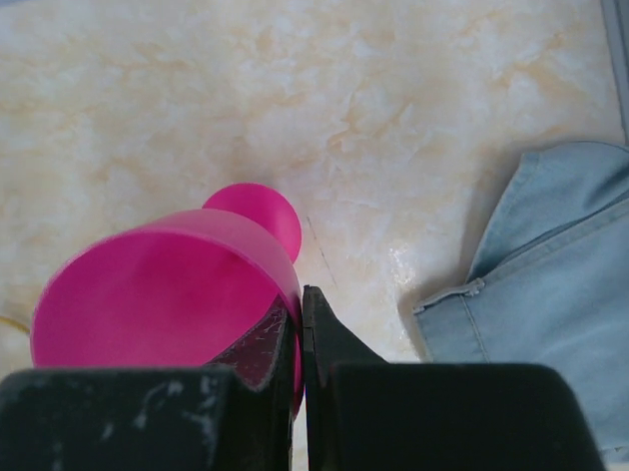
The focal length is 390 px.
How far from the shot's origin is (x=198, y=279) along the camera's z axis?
0.18m

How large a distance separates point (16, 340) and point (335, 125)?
1.110 feet

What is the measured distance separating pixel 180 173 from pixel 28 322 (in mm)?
191

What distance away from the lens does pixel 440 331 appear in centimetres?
29.9

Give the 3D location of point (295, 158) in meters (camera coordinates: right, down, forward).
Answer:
(-0.016, -0.065, 0.331)

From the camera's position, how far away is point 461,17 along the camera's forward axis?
325 millimetres

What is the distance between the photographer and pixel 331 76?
1.075ft

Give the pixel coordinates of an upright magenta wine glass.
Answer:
(164, 286)

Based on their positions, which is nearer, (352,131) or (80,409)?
(80,409)

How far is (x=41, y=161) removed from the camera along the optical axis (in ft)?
1.09

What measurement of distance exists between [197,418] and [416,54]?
35.2cm

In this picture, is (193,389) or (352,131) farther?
(352,131)

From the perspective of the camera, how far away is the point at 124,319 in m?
0.16

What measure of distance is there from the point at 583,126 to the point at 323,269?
251 millimetres

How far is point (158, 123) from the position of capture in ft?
1.08

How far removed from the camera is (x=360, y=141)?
0.33m

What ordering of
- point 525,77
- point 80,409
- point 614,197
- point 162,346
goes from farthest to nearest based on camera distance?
1. point 525,77
2. point 614,197
3. point 162,346
4. point 80,409

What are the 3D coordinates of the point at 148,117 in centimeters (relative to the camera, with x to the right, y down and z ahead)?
(-14.1, -10.0, 33.1)
